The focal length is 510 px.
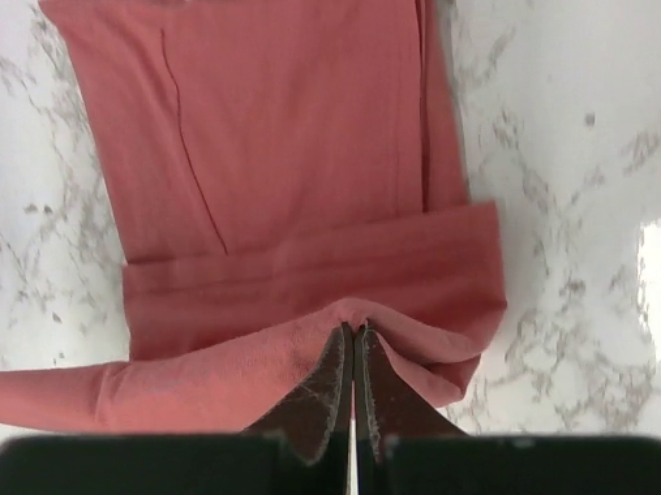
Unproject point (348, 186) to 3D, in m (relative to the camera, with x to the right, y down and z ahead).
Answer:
(0.011, -0.034, 0.289)

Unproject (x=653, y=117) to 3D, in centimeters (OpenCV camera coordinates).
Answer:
(14.7, -5.9, 22.4)

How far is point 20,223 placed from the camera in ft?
1.429

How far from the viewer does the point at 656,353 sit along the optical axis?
0.773 ft

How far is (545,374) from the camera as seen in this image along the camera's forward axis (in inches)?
10.27

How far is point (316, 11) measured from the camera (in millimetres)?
287

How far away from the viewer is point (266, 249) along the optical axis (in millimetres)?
325

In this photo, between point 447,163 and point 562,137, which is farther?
point 447,163

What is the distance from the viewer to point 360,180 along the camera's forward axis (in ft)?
0.935

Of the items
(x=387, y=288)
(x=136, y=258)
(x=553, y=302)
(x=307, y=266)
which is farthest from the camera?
(x=136, y=258)

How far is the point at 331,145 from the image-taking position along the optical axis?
0.952ft

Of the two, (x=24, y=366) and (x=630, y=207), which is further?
(x=24, y=366)

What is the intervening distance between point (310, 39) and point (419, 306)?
16.1cm

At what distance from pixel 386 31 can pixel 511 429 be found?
0.738 feet

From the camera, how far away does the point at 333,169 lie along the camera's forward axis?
292mm

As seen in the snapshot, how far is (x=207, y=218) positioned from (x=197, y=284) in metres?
0.046

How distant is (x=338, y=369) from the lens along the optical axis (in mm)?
109

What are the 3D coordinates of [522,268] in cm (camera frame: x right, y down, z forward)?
(10.0, 1.1, 25.9)

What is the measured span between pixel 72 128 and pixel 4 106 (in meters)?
0.077

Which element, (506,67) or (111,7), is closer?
(506,67)

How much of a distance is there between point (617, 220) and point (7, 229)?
0.460 metres

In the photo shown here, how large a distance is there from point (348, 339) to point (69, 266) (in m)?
0.353

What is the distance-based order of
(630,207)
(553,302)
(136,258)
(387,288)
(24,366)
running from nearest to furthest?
(630,207) → (553,302) → (387,288) → (136,258) → (24,366)
